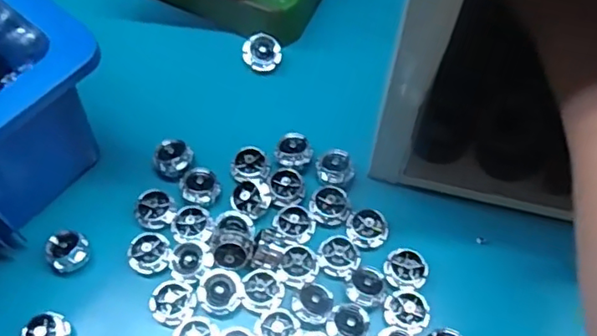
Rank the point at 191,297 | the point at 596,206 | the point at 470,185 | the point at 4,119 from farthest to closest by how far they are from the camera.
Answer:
1. the point at 470,185
2. the point at 191,297
3. the point at 4,119
4. the point at 596,206

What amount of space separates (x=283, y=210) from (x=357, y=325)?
8.3 cm

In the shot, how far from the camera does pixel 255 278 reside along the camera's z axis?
1.134 feet

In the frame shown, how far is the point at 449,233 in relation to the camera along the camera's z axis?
0.38 meters

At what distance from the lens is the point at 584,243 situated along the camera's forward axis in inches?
9.62

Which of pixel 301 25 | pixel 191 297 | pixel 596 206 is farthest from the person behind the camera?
pixel 301 25

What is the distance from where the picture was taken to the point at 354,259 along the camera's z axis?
14.00 inches

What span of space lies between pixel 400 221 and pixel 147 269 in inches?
6.30

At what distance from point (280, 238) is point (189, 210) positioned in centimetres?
6.0

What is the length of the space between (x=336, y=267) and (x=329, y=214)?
35mm

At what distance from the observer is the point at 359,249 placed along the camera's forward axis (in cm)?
35.9

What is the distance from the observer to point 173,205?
36.7 cm

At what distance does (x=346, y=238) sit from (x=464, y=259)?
0.253 feet

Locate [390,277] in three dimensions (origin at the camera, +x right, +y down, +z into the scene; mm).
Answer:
(54, 65, 351)

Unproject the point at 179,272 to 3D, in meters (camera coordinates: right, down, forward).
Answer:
(-0.070, 0.061, 0.347)

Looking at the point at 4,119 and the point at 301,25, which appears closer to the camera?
the point at 4,119

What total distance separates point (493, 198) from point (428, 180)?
41 millimetres

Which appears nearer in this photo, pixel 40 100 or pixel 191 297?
pixel 40 100

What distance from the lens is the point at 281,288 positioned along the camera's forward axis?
0.35m

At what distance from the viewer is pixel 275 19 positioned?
42.8 cm

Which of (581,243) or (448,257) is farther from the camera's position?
(448,257)

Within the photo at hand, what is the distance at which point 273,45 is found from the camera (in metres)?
0.42

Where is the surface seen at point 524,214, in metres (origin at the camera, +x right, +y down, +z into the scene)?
(0.139, 0.029, 0.365)
